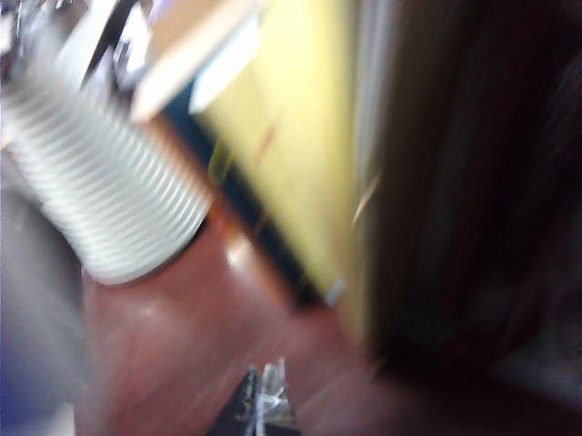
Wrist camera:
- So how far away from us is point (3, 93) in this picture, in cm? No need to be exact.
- Roughly 35 centimetres from the viewpoint.
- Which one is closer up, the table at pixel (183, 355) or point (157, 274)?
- Looks like the table at pixel (183, 355).
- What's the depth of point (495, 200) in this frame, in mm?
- It's about 194 millimetres away.
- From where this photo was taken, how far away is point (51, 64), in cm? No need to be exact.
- It's 39 centimetres away.
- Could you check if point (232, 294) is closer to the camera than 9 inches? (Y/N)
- N.
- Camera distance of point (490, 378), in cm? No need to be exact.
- 29 centimetres from the camera.
